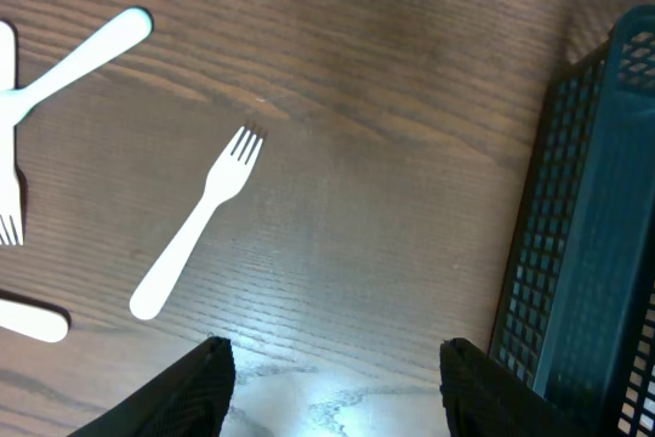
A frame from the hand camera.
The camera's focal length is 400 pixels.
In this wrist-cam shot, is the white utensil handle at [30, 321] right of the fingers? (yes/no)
No

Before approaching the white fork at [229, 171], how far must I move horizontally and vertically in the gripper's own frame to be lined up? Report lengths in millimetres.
The alignment correction needed for the white fork at [229, 171] in the end effector's frame is 75 mm to the left and 24 mm down.

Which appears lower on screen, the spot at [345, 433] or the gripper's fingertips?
The spot at [345, 433] is lower in the image.

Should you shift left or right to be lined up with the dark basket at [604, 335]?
Right, I think.

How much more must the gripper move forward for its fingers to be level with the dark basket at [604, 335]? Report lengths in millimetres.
Around 166 mm to go.

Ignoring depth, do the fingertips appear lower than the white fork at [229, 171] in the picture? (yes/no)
Yes.

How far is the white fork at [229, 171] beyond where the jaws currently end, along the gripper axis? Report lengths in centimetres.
Something like 21 cm.

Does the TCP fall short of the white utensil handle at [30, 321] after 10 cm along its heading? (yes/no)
Yes

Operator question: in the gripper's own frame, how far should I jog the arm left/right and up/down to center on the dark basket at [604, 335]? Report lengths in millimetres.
Move 216 mm to the right and 146 mm down.

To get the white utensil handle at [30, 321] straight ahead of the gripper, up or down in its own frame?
Move the gripper down.

